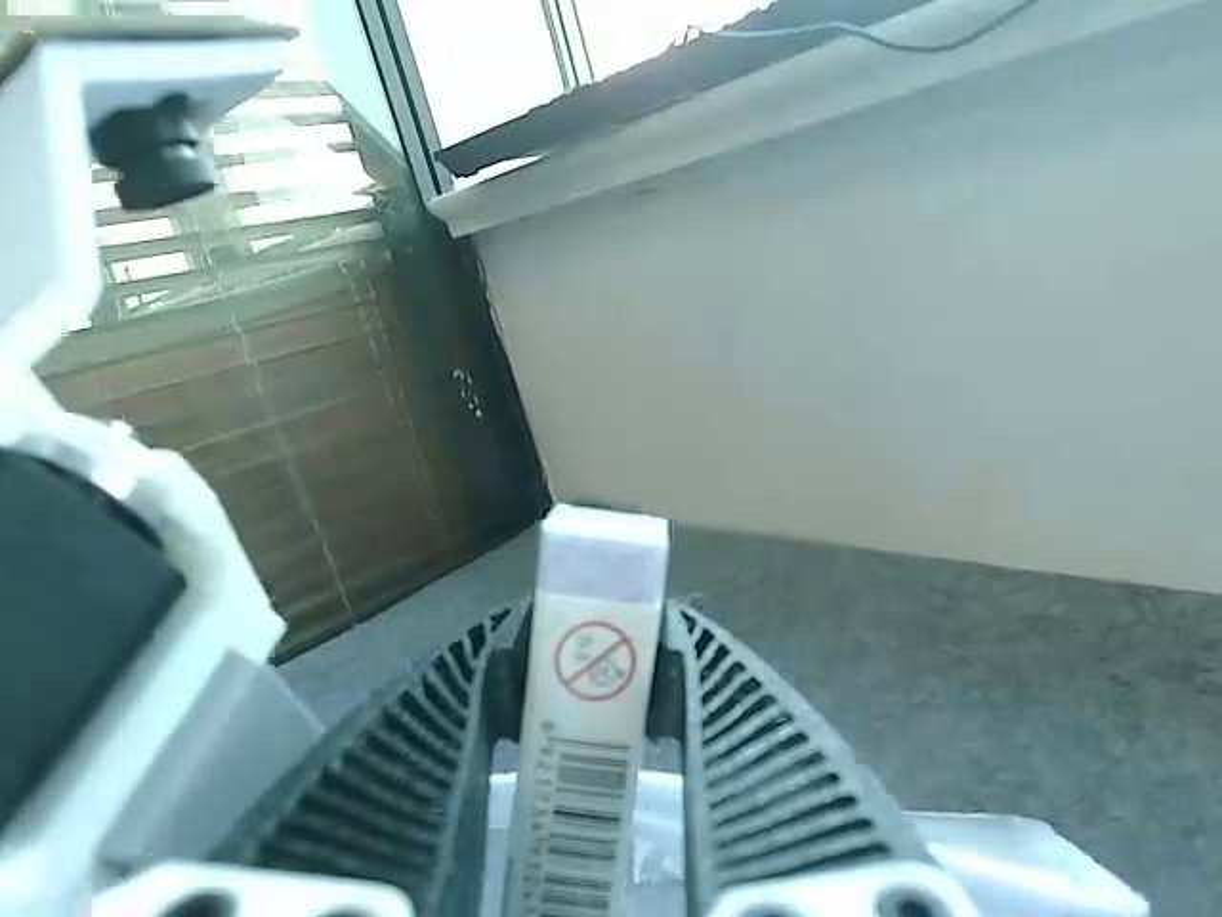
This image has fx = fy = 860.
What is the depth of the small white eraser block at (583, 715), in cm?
11.4
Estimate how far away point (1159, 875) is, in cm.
26.1
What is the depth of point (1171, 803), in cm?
28.5
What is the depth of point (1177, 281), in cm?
34.5
